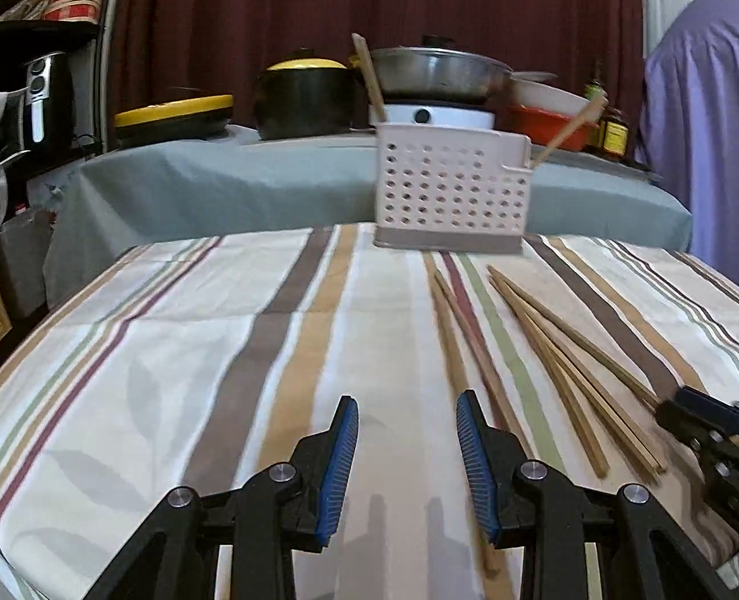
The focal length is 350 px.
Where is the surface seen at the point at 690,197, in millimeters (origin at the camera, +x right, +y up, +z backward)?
(738, 260, -532)

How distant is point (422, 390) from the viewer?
0.201 meters

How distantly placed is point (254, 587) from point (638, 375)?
0.880 feet

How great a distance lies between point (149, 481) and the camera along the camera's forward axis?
0.138m

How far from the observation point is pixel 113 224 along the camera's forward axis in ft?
1.862

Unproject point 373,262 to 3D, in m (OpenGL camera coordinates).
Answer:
(0.004, 0.040, -0.375)

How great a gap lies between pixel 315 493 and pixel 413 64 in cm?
62.5

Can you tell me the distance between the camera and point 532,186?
20.23 inches

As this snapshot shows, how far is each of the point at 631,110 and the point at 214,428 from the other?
3.939 ft

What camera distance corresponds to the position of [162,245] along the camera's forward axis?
45.8 cm

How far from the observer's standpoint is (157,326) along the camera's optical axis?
10.22 inches

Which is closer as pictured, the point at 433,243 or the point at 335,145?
the point at 433,243

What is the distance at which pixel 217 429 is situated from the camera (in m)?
0.173

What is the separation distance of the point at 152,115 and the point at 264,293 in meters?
0.554

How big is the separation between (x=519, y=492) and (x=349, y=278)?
11.24 inches

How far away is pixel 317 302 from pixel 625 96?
3.512 ft

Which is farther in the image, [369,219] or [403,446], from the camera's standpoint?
[369,219]

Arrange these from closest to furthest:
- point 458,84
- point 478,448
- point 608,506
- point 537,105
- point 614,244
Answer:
point 608,506 → point 478,448 → point 614,244 → point 458,84 → point 537,105

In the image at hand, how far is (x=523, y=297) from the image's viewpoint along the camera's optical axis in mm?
301

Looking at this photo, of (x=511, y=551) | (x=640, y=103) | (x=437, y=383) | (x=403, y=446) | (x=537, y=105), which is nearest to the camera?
(x=511, y=551)

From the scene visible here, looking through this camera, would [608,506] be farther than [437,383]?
No

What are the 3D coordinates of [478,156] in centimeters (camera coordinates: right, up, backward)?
(11.7, 16.0, -35.0)

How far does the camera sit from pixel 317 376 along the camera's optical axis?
21.3 centimetres
